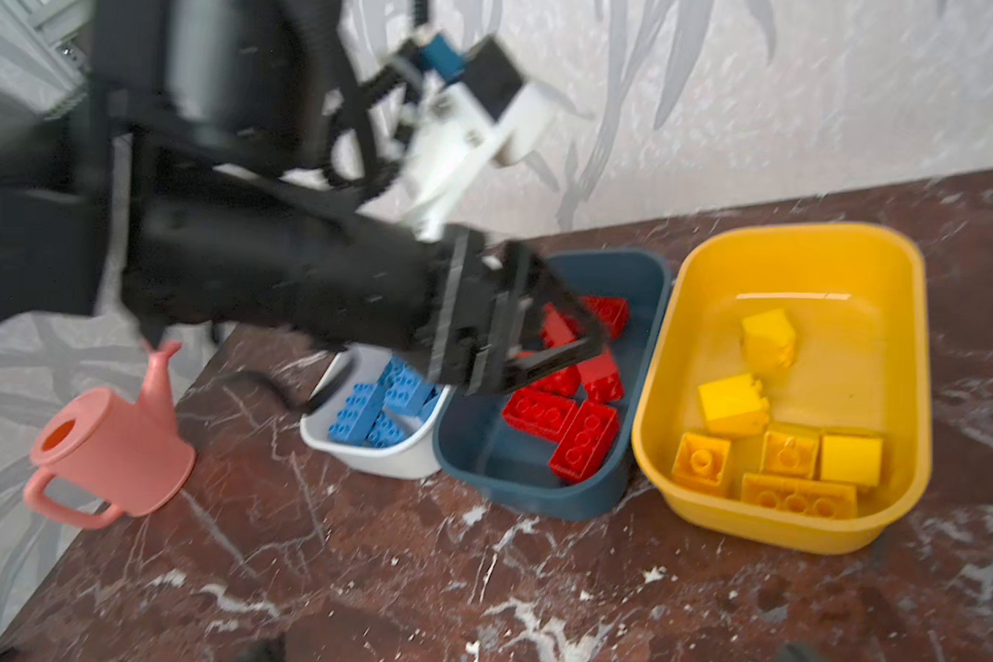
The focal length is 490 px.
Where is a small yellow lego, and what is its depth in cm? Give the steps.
Location: (731, 400)
Opposite edges: (703, 415), (766, 400)
Size in pixels = √((766 - 703)² + (415 - 400)²) = 65 px
Physical size ≈ 4.5 cm
Distance = focal length × physical size / size in pixels = 490 × 4.5 / 65 = 33.9 cm
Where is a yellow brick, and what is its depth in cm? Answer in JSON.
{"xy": [848, 452], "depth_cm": 32.2}
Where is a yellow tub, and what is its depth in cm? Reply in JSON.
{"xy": [843, 272], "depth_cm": 40.8}
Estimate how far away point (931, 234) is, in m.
0.435
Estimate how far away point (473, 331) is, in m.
0.217
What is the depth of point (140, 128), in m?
0.162
